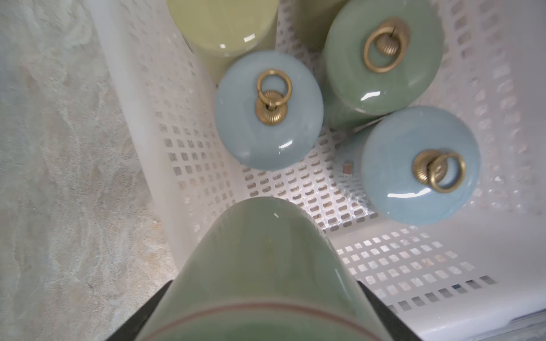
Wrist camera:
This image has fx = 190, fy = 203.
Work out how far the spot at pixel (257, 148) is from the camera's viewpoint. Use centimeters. around 13.4 cm
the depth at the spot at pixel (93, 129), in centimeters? around 22.7 cm
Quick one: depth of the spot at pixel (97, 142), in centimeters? around 22.7 cm
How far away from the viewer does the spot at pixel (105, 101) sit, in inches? around 8.9 in
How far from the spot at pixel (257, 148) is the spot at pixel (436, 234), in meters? around 0.191 m
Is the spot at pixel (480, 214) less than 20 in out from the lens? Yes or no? yes
